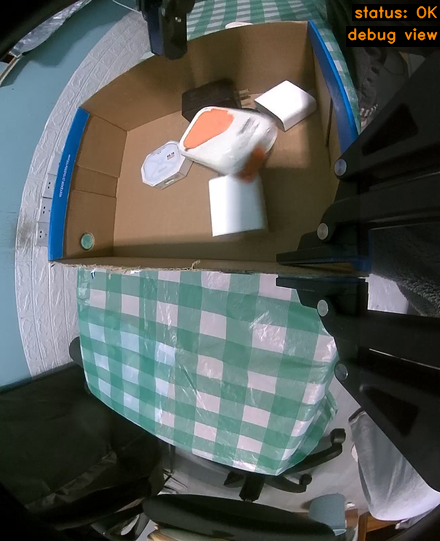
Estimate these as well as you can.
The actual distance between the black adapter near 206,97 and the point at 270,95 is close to 7 cm.
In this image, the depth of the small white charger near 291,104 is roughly 16 cm.
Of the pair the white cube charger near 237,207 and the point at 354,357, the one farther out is the white cube charger near 237,207.
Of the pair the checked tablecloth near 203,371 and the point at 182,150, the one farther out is the checked tablecloth near 203,371.
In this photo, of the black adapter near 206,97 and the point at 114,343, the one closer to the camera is the black adapter near 206,97.
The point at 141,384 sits 28 cm from the camera.
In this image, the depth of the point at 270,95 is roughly 16 cm.
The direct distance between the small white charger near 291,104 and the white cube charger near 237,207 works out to 13 cm.
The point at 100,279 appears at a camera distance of 30 cm.
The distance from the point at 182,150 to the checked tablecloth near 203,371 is 26 cm.
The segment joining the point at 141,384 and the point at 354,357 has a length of 32 cm.
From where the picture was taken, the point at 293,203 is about 19 cm away.
